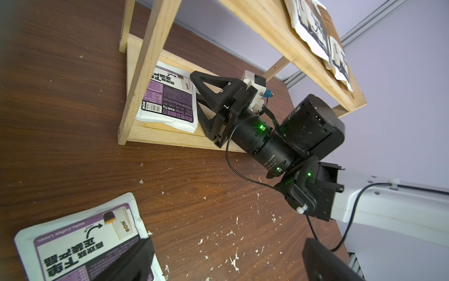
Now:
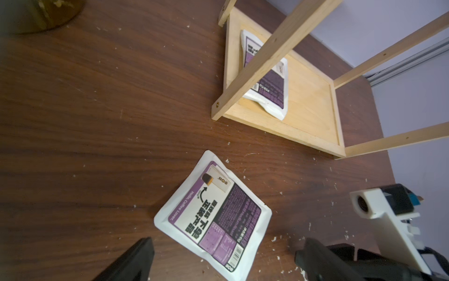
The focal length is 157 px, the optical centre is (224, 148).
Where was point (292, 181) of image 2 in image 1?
[215, 184]
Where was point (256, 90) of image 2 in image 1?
[159, 112]
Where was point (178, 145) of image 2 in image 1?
[78, 178]
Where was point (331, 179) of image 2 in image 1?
[255, 173]
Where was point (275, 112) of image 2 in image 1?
[185, 127]
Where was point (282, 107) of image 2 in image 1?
[191, 121]
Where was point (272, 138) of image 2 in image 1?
[191, 150]
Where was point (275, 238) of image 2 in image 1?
[201, 240]
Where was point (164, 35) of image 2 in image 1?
[50, 69]
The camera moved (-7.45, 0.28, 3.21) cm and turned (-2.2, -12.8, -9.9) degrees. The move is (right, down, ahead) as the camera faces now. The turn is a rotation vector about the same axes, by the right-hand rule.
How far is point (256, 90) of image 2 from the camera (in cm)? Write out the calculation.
Same point in image 1: (159, 112)
Lens distortion: small
Corrected for the turn = (159, 112) rotated by (2.2, 12.8, 9.9) degrees = (204, 101)
Parallax in x = 204 - 256 = -52 px
Pixels from centre = 204 - 224 = -20 px
Depth = (focal length * move right - pixels from centre * move ahead) / parallax = (157 * (-7.45) - (-20) * 3.21) / (-52) = (-1169.65 - (-64.2)) / (-52) = -1105.45 / (-52) = 21.3 cm
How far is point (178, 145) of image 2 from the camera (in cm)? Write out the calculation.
Same point in image 1: (78, 178)
Lens distortion: small
Corrected for the turn = (78, 178) rotated by (2.2, 12.8, 9.9) degrees = (131, 149)
Parallax in x = 131 - 178 = -47 px
Pixels from centre = 131 - 224 = -93 px
Depth = (focal length * move right - pixels from centre * move ahead) / parallax = (157 * (-7.45) - (-93) * 3.21) / (-47) = (-1169.65 - (-298.53)) / (-47) = -871.12 / (-47) = 18.5 cm
